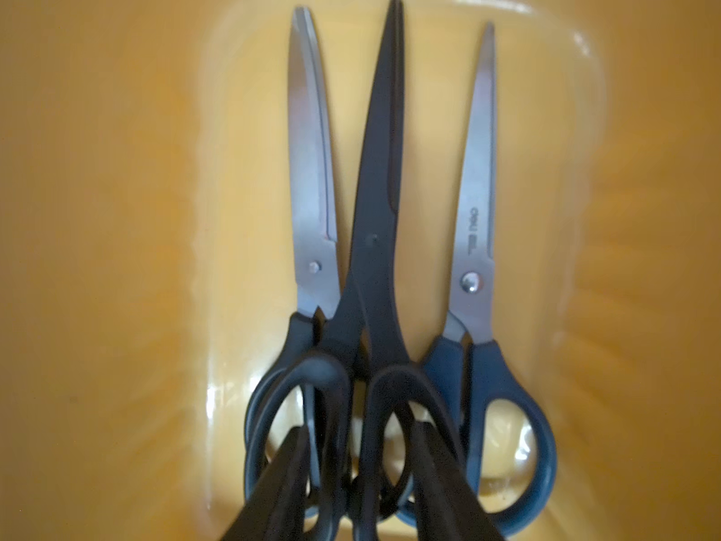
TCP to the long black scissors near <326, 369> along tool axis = 1.3 cm
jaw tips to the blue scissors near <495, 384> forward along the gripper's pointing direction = 1.6 cm
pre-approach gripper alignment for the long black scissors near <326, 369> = 1.0 cm left, 1.7 cm up
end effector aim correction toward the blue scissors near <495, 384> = 4.8 cm right, 0.7 cm up
